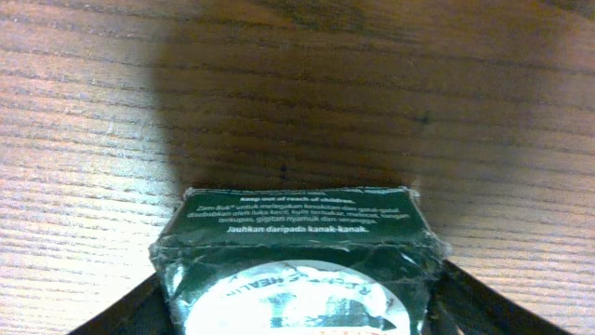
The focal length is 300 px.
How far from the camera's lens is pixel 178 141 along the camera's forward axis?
0.078m

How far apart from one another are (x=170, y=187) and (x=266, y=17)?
51mm

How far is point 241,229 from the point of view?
0.067 m

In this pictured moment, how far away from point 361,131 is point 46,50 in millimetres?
76

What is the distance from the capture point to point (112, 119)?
7.5 centimetres

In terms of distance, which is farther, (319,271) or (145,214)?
(145,214)

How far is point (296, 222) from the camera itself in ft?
0.226

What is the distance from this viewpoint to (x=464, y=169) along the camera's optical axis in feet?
0.269

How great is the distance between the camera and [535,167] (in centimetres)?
8.2

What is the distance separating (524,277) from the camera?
100mm

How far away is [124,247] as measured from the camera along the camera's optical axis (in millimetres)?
93

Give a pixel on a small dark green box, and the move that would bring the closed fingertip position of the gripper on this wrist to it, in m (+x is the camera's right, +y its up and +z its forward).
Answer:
(295,251), offset (0.000, 0.017, -0.032)

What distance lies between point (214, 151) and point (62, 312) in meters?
0.087

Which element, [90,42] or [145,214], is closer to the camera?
[90,42]

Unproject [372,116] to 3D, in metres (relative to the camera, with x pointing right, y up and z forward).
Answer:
(0.019, 0.012, 0.075)

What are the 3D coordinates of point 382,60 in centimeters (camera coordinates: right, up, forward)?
(2.0, 2.4, 6.9)

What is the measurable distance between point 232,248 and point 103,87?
0.163 feet
